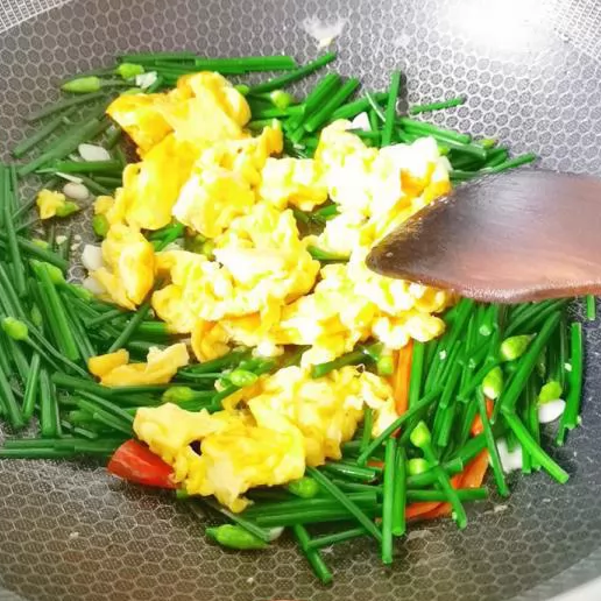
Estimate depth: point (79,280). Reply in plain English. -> It's roughly 48.2 cm from the lens.
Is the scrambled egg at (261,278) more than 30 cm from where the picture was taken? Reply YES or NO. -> YES
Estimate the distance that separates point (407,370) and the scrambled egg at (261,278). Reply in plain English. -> Roughly 6.7 cm.
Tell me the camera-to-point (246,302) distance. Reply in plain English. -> Depth: 45.1 cm.
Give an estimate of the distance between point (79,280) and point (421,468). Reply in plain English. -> Looks like 16.0 cm.
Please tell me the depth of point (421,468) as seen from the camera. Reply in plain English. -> I'd estimate 42.7 cm.
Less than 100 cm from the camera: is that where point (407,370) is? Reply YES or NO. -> YES
